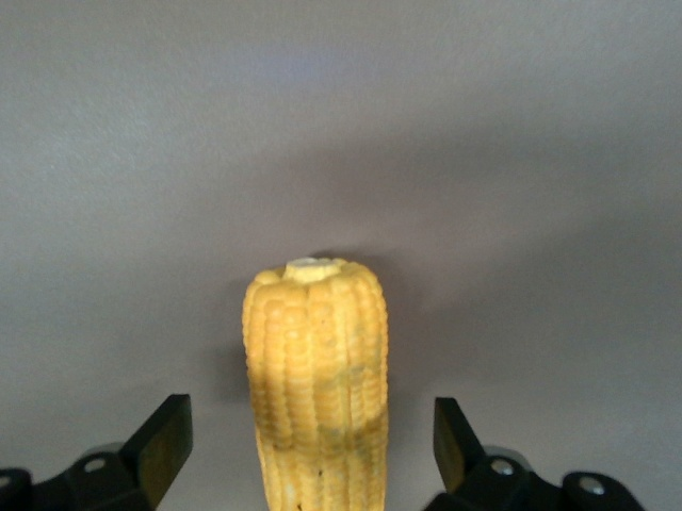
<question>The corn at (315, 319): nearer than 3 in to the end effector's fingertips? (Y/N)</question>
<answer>Y</answer>
